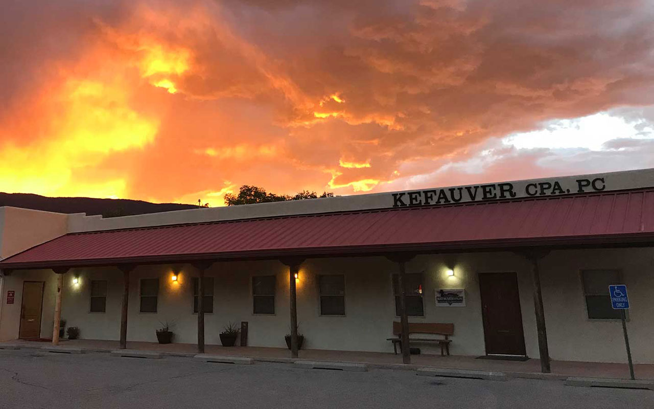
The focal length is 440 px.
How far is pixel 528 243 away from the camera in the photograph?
1020 cm

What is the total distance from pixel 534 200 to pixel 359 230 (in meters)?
5.18

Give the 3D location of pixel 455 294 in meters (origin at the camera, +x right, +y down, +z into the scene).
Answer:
(3.78, 2.66, 12.96)

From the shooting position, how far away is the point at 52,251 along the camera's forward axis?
57.9 feet

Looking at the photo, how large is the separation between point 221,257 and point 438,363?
22.9ft

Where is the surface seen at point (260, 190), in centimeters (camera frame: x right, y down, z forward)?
(-959, -204, 6375)

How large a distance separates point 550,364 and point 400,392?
4.52 metres

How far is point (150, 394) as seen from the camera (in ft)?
29.1

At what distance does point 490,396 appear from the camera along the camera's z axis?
8242 mm

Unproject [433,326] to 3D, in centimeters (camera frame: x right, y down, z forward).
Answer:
(312, 360, 1295)

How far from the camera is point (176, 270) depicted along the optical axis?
17.1 metres

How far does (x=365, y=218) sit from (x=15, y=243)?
49.0ft

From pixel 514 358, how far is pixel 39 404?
11076mm

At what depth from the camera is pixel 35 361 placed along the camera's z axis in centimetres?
1338

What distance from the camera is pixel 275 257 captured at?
1290 centimetres

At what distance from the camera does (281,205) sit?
16484 mm

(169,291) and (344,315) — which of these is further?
(169,291)

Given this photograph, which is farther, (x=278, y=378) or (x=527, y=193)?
(x=527, y=193)

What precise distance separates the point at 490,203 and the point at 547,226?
2.65m

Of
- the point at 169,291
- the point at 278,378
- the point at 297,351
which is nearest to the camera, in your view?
the point at 278,378

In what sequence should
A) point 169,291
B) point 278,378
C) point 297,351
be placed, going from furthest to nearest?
point 169,291 > point 297,351 > point 278,378

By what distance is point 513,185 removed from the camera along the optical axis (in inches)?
528

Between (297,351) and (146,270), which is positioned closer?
(297,351)
